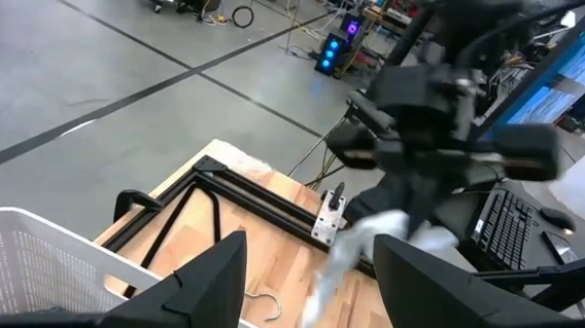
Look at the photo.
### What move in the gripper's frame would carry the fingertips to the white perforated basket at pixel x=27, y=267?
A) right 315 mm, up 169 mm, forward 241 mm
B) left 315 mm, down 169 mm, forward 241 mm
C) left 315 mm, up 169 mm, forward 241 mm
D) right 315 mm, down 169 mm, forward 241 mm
B) left 315 mm, down 169 mm, forward 241 mm

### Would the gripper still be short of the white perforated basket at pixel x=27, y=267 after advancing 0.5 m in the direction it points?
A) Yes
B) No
B) No

